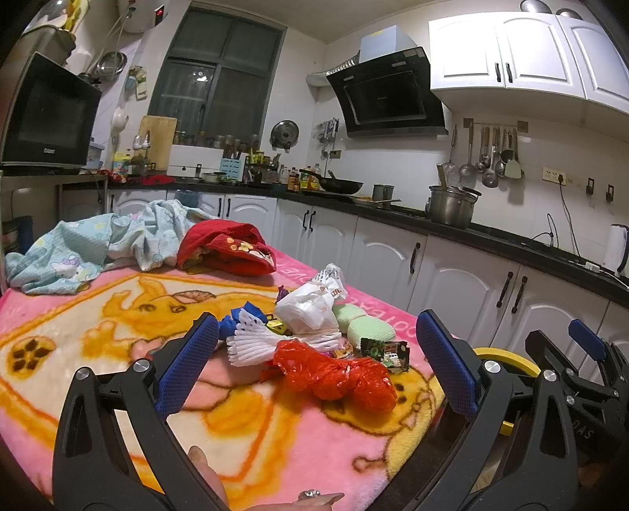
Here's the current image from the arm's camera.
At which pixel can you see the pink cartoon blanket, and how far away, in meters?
<117, 322>, 0.254 m
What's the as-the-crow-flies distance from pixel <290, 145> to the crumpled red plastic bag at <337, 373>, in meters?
Roughly 2.389 m.
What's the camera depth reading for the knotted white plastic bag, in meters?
Depth: 0.286 m.
